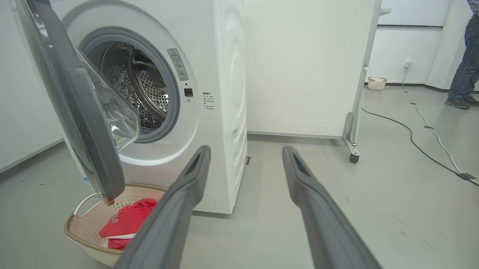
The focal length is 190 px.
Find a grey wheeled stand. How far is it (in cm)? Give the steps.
Position in the image: (354, 155)
Endpoints: (346, 117), (353, 163)
Apparent size = √((353 − 346)² + (163 − 117)²) = 47 px
Actual size ≈ 25.7 cm
Distance = focal length × actual size ÷ apparent size = 190 × 25.7 ÷ 47 = 103.9 cm
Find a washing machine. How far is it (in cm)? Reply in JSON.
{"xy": [160, 48], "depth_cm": 44.3}
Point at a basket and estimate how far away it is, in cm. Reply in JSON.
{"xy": [84, 225], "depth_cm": 54.1}
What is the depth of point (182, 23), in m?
0.41
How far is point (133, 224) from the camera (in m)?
0.53
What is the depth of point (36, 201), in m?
0.82
